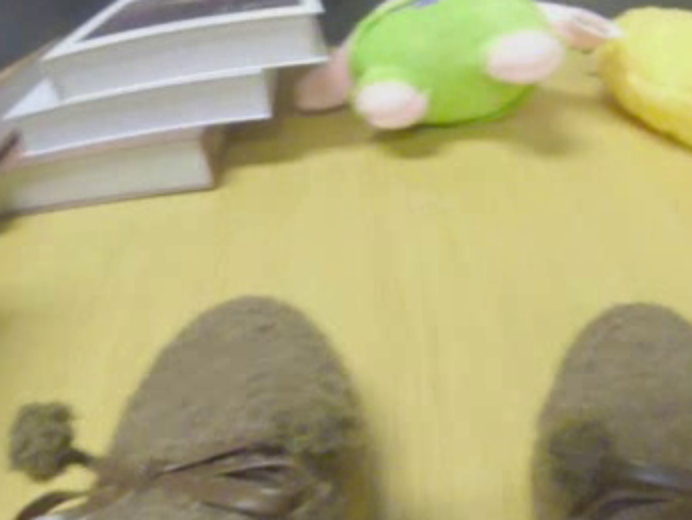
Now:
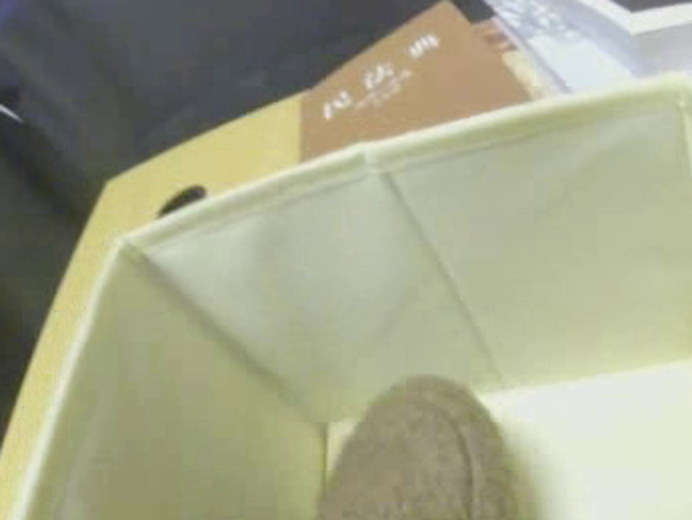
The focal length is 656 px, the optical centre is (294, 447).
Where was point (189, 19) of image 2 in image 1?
out of view
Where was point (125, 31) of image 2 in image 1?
out of view
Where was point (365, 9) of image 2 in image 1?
hidden
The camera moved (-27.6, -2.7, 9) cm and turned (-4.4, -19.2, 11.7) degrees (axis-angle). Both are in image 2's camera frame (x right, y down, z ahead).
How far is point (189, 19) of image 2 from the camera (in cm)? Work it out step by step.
Same point in image 1: out of view, so can't triangulate
Depth ≈ 62.2 cm
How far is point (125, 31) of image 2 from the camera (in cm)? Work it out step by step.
Same point in image 1: out of view, so can't triangulate
Depth ≈ 63.4 cm
